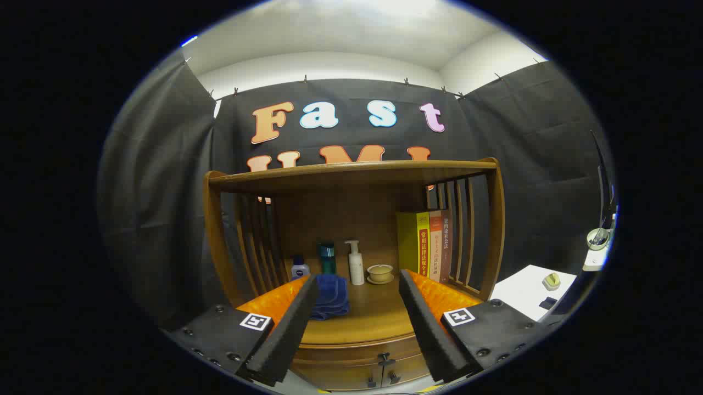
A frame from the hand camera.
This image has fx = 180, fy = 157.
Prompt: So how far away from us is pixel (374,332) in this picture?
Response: 0.322 metres

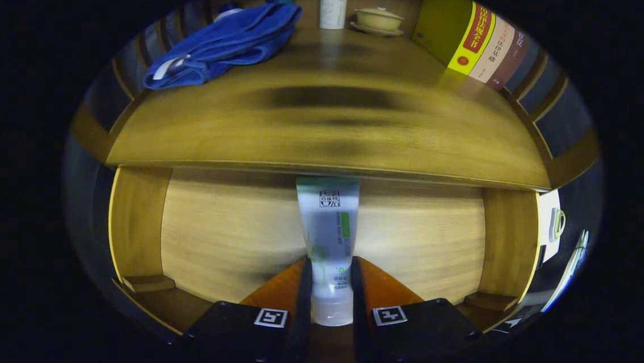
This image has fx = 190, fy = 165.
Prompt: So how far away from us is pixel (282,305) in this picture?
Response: 0.069 metres

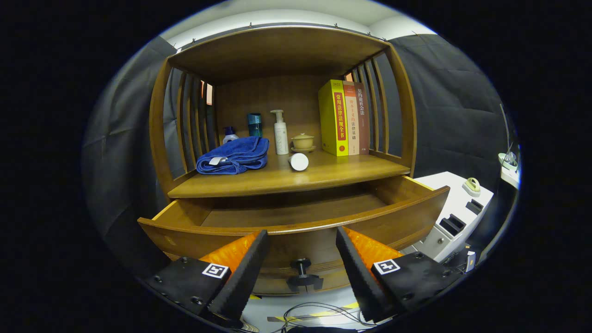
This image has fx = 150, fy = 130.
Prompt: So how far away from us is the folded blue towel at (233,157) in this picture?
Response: 0.352 metres

